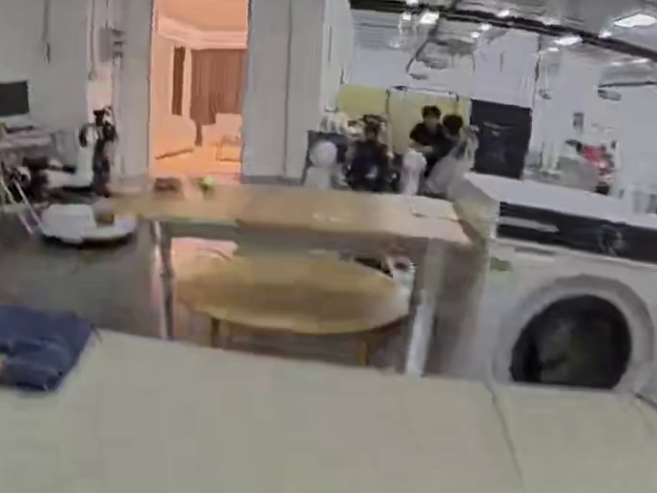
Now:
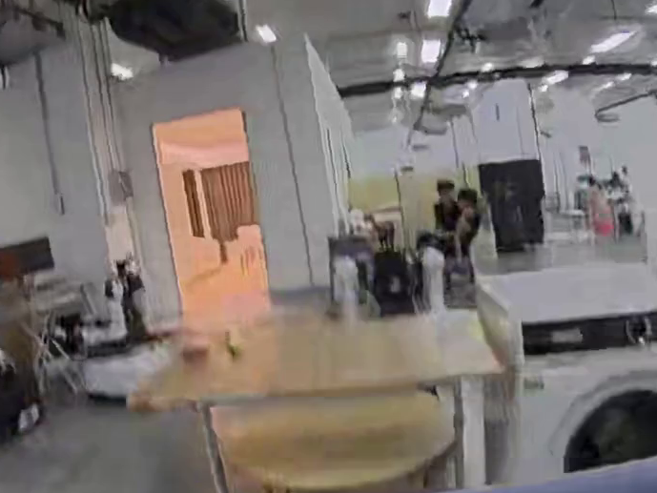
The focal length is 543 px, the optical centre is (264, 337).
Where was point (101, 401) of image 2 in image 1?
[54, 244]
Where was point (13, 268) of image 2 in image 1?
out of view
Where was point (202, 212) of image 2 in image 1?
[186, 91]
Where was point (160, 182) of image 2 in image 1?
[151, 52]
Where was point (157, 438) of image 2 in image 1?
[104, 283]
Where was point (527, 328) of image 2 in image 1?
[505, 208]
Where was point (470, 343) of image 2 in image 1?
[442, 221]
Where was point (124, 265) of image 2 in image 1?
[102, 114]
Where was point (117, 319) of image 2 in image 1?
[85, 166]
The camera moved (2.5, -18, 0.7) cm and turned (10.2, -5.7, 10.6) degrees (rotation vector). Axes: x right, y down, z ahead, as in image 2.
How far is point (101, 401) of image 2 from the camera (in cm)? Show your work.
Same point in image 1: (54, 244)
Lens distortion: too large to triangulate
Depth ~ 387.4 cm
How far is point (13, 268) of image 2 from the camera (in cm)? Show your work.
Same point in image 1: out of view, so can't triangulate
Depth ~ 480.8 cm
